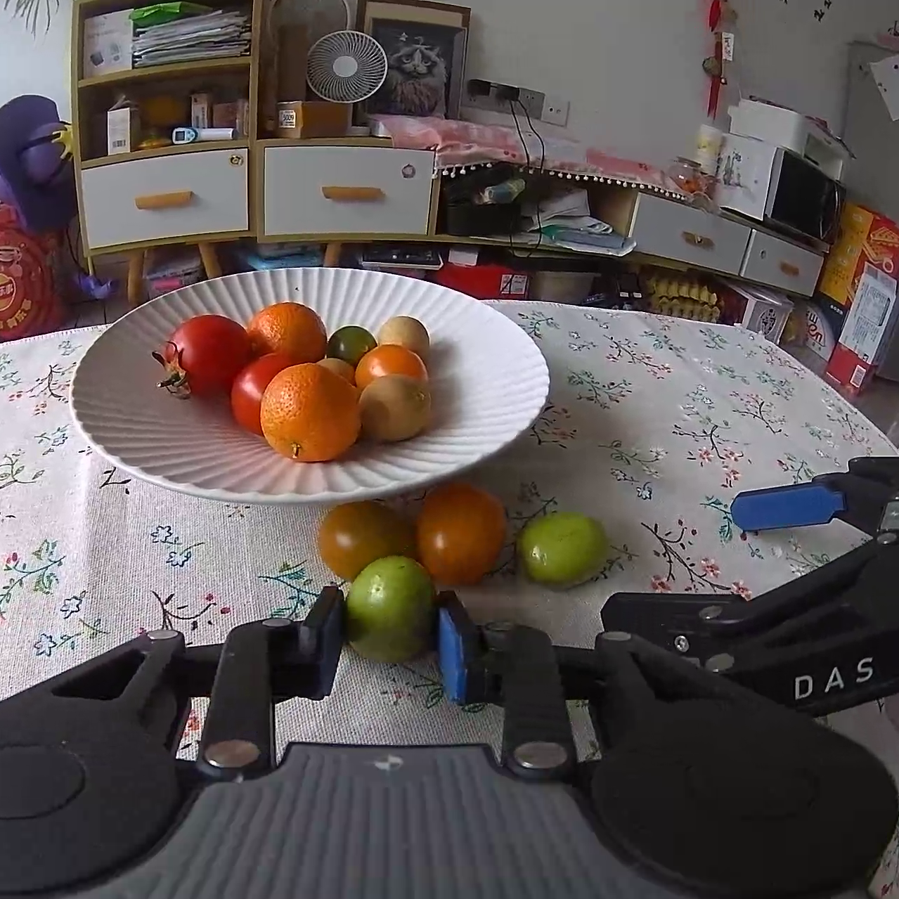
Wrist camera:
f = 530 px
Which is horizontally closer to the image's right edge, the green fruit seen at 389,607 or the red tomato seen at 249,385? The green fruit
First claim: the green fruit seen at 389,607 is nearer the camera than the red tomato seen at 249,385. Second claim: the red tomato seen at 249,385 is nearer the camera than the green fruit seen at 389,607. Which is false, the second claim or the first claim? The second claim
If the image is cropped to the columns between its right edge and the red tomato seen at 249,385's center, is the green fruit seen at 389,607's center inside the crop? Yes
